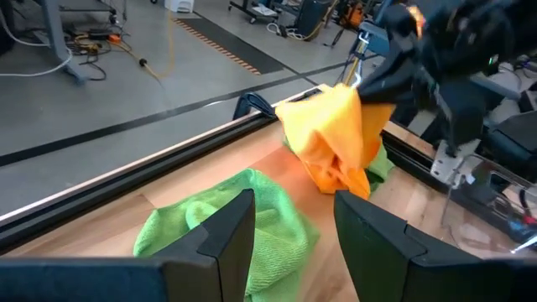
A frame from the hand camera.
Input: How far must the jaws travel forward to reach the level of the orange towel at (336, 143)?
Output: Roughly 8.0 inches.
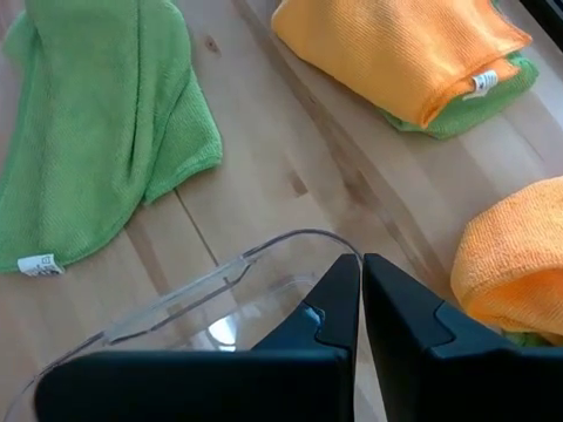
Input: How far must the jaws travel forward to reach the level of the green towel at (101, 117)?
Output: Roughly 7.4 inches.
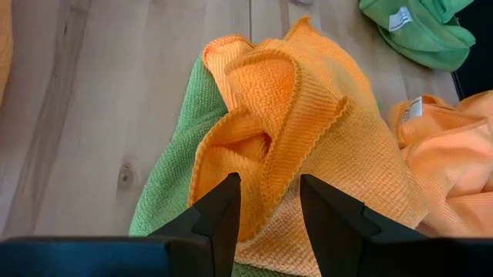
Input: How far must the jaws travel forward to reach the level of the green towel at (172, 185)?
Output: Roughly 1.1 inches.
